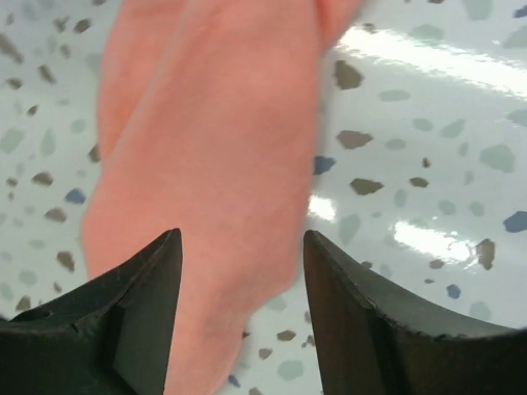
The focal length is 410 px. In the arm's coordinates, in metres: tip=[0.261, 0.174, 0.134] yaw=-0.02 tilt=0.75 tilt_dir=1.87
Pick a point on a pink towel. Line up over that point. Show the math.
Pink towel: pixel (229, 23)
Where the gripper would land: (293, 190)
Error right in the picture ≈ -0.037 m
Error up in the picture ≈ 0.098 m
Picture right, in the arm's axes = (cos(yaw), sin(yaw)) = (cos(-0.02), sin(-0.02)) = (1.000, -0.020)
Picture up, in the arm's axes = (-sin(yaw), cos(yaw)) = (0.020, 1.000)
Move = error right * picture right + error up * picture up = -0.037 * (1.000, -0.020) + 0.098 * (0.020, 1.000) = (-0.035, 0.099) m
Target = tip + move = (0.261, 0.174) + (-0.035, 0.099) = (0.226, 0.273) m
Length of the move = sqrt((-0.035)^2 + 0.099^2) = 0.105 m
Lined up before the move (within 0.02 m)? 0.105 >= 0.02, so no
